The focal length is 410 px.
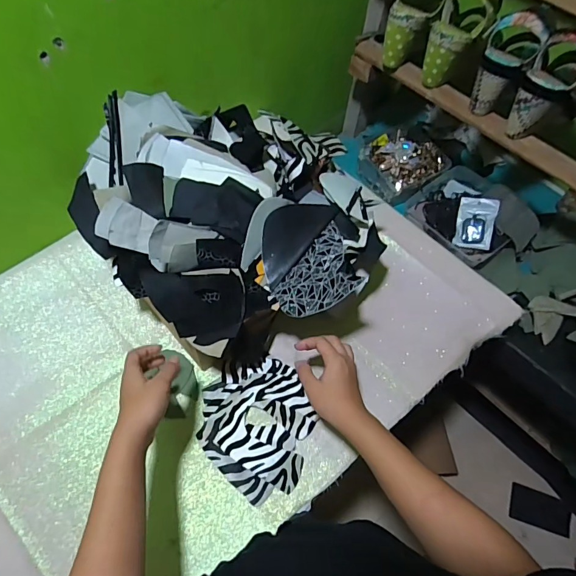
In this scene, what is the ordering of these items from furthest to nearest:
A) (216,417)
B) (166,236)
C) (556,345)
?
(556,345) > (216,417) > (166,236)

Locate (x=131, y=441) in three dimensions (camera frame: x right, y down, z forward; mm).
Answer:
(-154, 151, 378)

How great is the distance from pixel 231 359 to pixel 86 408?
22.2cm

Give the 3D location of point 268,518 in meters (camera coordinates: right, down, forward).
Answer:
(-0.026, 0.304, 0.506)

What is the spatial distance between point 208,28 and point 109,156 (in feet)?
0.940

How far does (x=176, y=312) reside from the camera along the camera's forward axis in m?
0.519

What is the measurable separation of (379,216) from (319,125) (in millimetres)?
385

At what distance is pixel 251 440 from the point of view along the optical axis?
548mm

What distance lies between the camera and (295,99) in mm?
936

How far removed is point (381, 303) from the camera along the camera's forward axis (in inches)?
26.73

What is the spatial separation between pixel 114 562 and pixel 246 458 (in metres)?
0.239

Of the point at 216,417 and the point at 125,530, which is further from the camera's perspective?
the point at 216,417

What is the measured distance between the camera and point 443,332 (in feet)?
2.147

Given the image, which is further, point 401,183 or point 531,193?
point 531,193

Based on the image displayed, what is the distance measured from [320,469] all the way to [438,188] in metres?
0.665

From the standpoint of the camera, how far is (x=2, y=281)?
658mm

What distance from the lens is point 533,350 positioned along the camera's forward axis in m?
0.790

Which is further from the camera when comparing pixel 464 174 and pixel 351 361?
pixel 464 174

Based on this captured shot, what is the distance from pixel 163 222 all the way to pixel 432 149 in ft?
2.283

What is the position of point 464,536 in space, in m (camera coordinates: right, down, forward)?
(0.157, 0.222, 0.353)

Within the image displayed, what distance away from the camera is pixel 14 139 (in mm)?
558

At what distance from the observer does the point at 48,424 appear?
0.545 meters

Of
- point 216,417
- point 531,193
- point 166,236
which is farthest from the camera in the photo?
point 531,193
